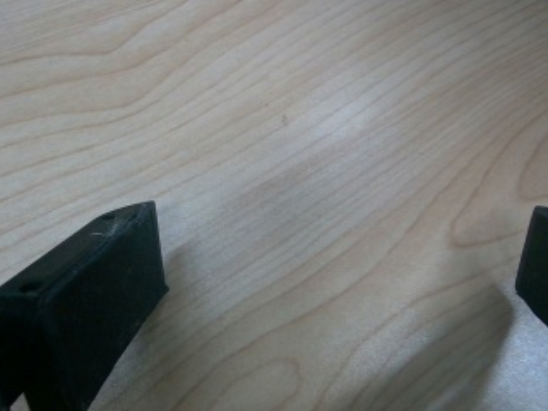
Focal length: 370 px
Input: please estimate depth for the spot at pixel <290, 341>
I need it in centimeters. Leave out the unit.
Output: 9
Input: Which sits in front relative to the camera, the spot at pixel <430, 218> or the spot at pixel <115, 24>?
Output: spot at pixel <430, 218>
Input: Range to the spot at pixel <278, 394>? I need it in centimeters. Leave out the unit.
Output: 9
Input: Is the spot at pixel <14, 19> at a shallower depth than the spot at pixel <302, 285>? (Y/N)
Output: N
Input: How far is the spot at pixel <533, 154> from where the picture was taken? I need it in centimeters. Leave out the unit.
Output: 11
